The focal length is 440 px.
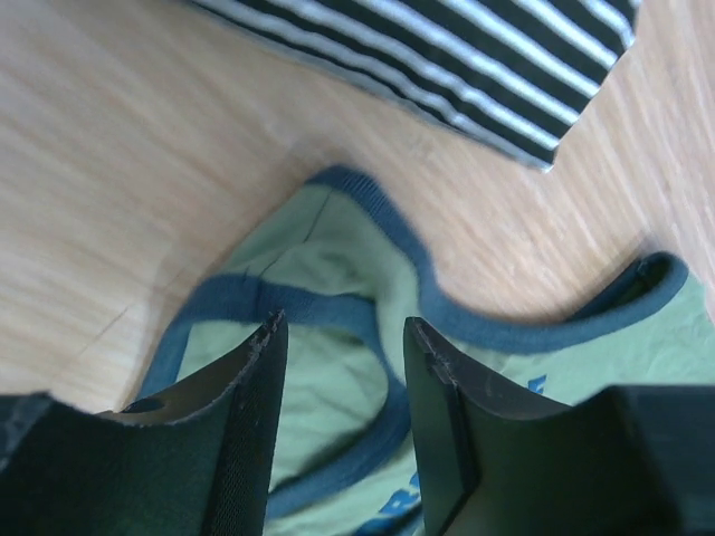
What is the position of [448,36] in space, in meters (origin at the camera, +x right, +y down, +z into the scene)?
(0.025, -0.064, 0.120)

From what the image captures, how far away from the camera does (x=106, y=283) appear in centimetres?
15.2

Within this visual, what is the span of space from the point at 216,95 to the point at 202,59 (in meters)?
0.011

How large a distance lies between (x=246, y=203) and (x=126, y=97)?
0.050 meters

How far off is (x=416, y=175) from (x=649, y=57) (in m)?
0.139

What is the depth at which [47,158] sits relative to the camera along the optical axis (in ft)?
0.428

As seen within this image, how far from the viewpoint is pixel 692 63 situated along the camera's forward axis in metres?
0.227

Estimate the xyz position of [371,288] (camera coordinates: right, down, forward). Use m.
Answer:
(0.005, 0.007, 0.176)

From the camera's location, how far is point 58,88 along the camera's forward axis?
0.125 metres

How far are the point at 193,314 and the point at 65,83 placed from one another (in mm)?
79

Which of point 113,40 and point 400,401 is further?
point 400,401

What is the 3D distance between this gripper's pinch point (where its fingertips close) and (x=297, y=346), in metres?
0.053

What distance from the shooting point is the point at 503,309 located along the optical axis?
0.243 m

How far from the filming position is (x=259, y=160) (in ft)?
0.514

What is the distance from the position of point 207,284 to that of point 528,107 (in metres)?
0.122

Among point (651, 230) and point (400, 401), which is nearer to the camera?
point (400, 401)

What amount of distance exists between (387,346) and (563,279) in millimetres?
125

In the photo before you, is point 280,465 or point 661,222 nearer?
point 280,465

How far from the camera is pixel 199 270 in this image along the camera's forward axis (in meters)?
0.164

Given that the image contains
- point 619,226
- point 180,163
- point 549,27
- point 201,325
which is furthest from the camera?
point 619,226

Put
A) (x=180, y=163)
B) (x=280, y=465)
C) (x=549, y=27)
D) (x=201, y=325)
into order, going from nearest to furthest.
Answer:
(x=549, y=27) → (x=180, y=163) → (x=201, y=325) → (x=280, y=465)

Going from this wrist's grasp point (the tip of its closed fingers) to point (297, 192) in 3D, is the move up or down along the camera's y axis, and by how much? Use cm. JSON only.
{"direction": "up", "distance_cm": 4.7}

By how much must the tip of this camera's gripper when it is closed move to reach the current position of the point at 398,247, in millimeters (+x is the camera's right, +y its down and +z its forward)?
(18, -27, 15)

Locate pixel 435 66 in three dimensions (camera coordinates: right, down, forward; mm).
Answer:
(22, -59, 126)

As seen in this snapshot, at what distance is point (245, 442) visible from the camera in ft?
0.287

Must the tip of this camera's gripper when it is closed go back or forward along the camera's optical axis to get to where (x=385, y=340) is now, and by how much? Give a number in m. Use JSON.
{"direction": "forward", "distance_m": 0.044}

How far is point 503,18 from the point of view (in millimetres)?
119
